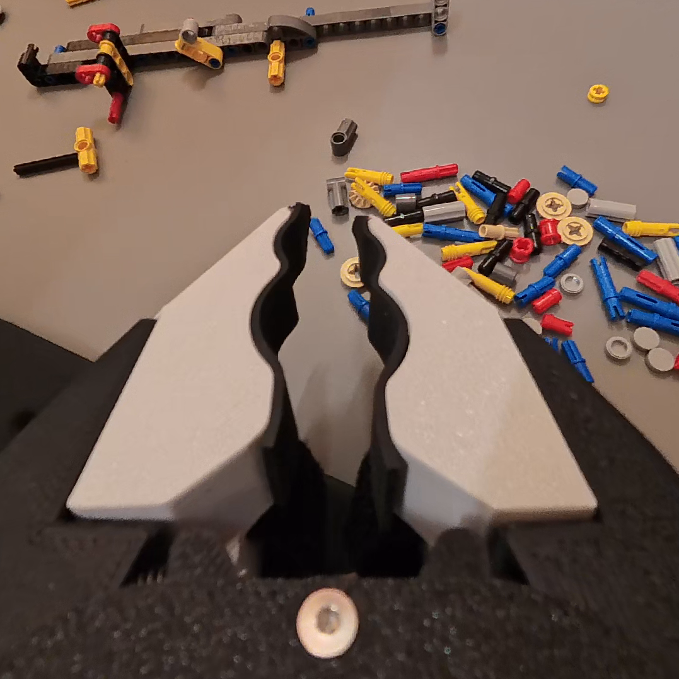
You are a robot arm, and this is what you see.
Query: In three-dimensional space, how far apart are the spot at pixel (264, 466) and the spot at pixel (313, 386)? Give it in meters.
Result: 0.11m
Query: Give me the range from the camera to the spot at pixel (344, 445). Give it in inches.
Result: 7in
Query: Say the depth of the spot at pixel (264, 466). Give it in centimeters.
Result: 7cm
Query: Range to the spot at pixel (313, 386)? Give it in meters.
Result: 0.18m
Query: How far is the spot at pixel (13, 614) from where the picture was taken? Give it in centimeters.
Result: 6cm
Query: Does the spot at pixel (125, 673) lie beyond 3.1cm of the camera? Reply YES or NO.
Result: YES
